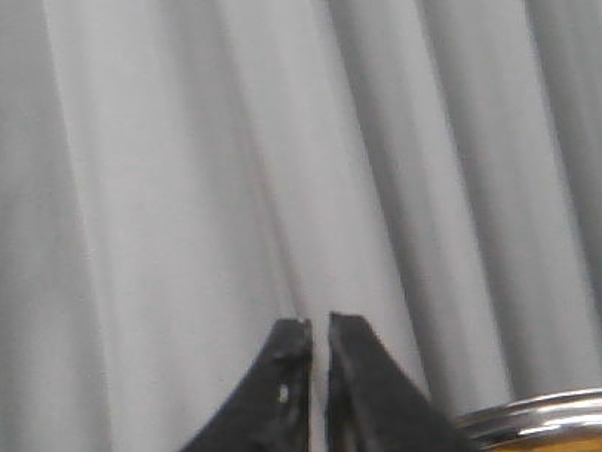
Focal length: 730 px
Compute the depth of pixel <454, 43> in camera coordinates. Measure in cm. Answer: 84.6 cm.
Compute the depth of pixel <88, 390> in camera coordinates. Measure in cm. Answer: 68.1 cm.
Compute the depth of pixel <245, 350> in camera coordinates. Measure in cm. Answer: 69.6 cm.
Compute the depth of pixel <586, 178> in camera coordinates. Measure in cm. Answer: 88.8 cm.
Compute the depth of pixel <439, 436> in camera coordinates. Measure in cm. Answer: 7.7 cm.
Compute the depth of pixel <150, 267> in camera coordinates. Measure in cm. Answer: 68.7 cm.
